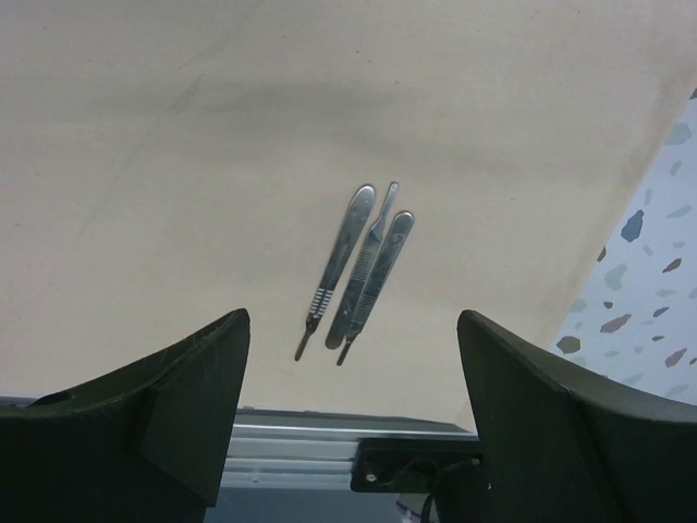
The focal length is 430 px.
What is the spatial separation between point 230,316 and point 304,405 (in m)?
0.213

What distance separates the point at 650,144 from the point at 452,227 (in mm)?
111

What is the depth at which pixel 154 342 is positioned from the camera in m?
0.279

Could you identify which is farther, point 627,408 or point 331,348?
point 331,348

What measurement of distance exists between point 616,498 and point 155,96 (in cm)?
21.6

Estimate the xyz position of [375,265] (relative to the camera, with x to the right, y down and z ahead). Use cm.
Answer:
(1.1, -0.2, 25.7)

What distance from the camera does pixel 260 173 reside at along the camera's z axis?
0.219m

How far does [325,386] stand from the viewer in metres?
0.317

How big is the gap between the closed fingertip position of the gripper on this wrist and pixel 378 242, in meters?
0.105

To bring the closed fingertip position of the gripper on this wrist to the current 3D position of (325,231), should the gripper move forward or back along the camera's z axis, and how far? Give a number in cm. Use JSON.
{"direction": "forward", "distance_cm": 9.2}

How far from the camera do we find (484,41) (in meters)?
0.191

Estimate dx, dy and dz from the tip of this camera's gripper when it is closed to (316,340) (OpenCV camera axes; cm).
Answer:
(-2.6, 3.1, 14.0)

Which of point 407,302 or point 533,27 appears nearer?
point 533,27

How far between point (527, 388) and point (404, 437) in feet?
0.981

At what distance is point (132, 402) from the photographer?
0.240 feet

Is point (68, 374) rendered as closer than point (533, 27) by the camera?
No

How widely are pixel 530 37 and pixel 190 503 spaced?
21.8 cm

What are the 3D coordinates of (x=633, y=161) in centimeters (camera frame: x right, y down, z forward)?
(14.7, -5.7, 22.6)

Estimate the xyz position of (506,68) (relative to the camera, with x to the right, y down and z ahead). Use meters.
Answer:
(0.070, -0.093, 0.198)

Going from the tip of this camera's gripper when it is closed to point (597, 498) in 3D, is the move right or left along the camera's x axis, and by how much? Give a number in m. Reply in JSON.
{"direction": "right", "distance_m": 0.039}

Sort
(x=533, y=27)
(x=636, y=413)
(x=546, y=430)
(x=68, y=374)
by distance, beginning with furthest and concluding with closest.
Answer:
(x=68, y=374) → (x=533, y=27) → (x=546, y=430) → (x=636, y=413)

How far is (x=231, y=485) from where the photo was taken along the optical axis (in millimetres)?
383

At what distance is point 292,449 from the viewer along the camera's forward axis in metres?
0.361

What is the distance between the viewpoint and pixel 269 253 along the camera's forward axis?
0.810 feet

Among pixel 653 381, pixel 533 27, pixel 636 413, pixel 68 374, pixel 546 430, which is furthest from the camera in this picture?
pixel 653 381

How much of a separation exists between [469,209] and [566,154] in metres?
0.057

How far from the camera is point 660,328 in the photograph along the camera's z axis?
0.311 m
